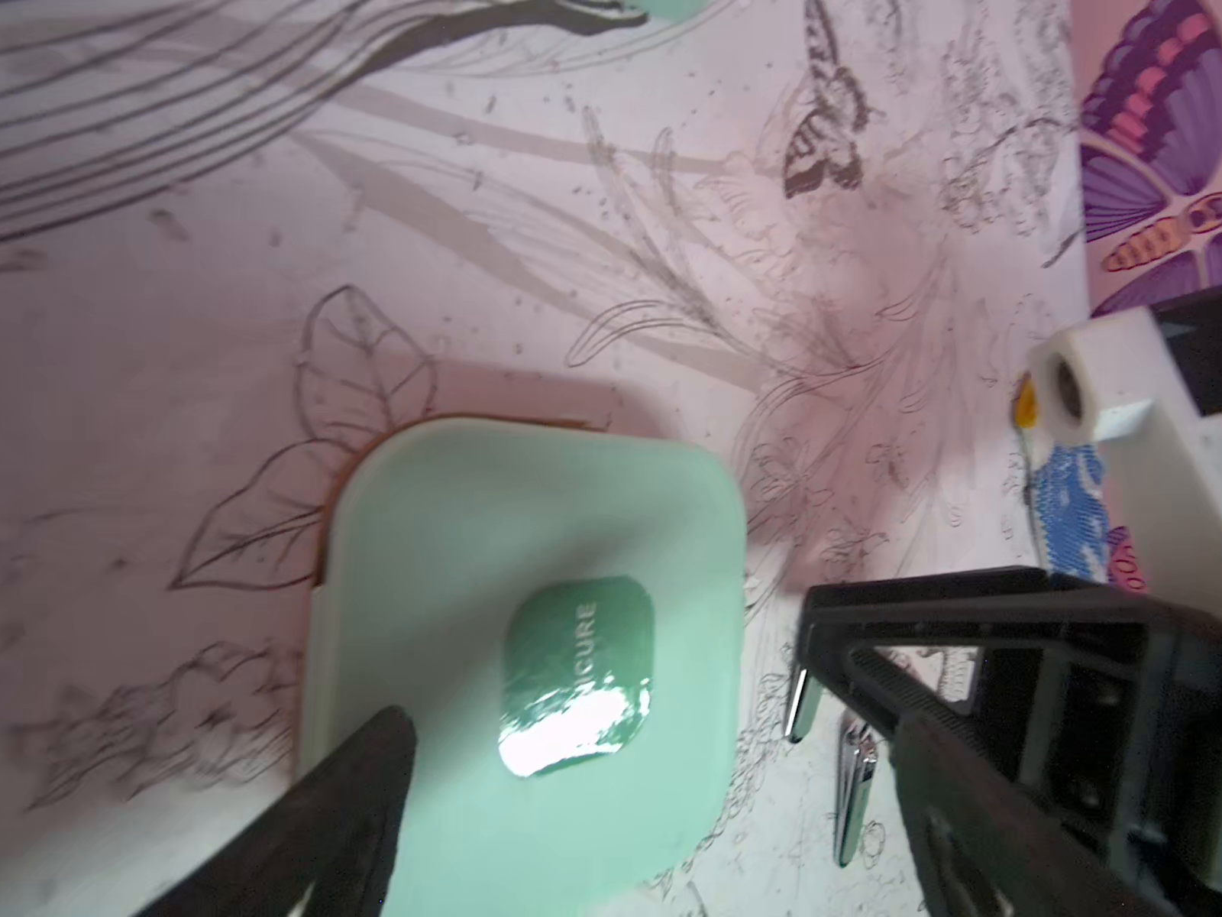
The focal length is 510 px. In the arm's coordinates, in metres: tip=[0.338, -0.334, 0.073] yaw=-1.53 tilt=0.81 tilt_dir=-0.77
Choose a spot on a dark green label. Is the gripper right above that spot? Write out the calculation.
Dark green label: at (577, 675)
Where the gripper would land: (576, 687)
Error right in the image ≈ 0.000 m
Error up in the image ≈ 0.003 m
Image right, in the arm's axes = (cos(yaw), sin(yaw)) = (cos(-1.53), sin(-1.53)) = (0.041, -0.999)
Image up, in the arm's axes = (-sin(yaw), cos(yaw)) = (0.999, 0.041)
Move = error right · image right + error up · image up = 0.000 · (0.041, -0.999) + 0.003 · (0.999, 0.041) = (0.003, 0.000) m
New position = tip + move = (0.338, -0.334) + (0.003, 0.000) = (0.341, -0.334) m
Length of the move = √(0.003² + 0.000²) = 0.003 m
Lined up (within 0.02 m)? 0.003 < 0.02, so yes
